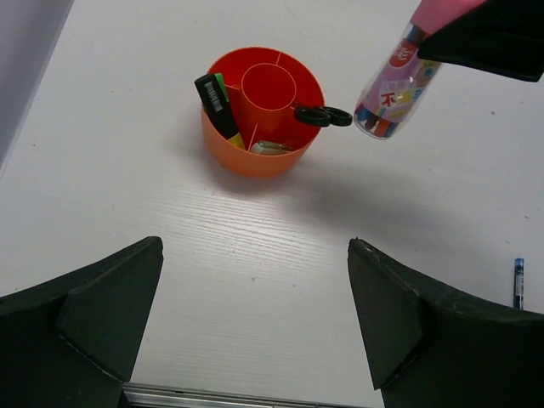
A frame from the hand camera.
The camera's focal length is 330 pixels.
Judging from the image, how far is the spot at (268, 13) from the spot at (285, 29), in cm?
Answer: 4.1 centimetres
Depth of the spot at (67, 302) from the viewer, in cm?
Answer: 8.1 centimetres
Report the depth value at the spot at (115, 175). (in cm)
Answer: 43.4 centimetres
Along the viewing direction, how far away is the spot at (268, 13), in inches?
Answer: 21.9 inches
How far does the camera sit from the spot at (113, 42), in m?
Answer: 0.489 metres
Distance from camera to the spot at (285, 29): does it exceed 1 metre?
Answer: No
